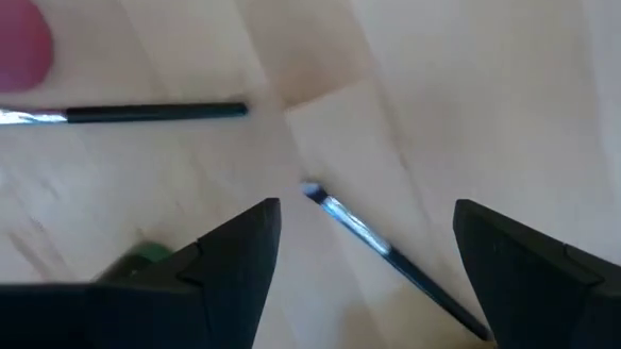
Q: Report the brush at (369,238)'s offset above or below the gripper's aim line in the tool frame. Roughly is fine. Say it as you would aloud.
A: Five centimetres down.
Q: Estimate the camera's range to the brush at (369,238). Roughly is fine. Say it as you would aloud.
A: Seventeen centimetres.
